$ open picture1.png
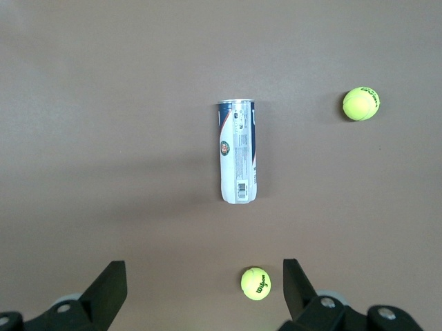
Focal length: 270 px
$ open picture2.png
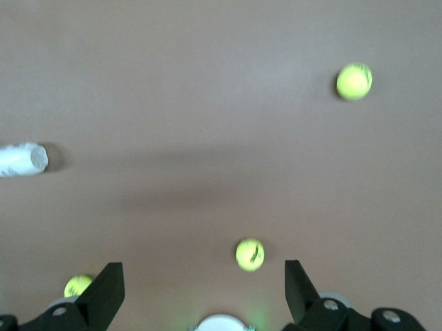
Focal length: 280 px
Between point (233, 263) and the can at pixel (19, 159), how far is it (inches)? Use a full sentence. Going straight from the can at pixel (19, 159) to point (233, 263) covers 22.0 inches.
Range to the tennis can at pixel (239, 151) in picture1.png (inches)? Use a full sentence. The camera sees the tennis can at pixel (239, 151) in picture1.png at a depth of 20.7 inches.
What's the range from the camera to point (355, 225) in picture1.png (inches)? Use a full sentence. Along the camera's viewing axis, point (355, 225) in picture1.png is 24.3 inches out.
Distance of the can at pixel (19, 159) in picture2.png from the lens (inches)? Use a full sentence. The distance from the camera to the can at pixel (19, 159) in picture2.png is 23.8 inches.
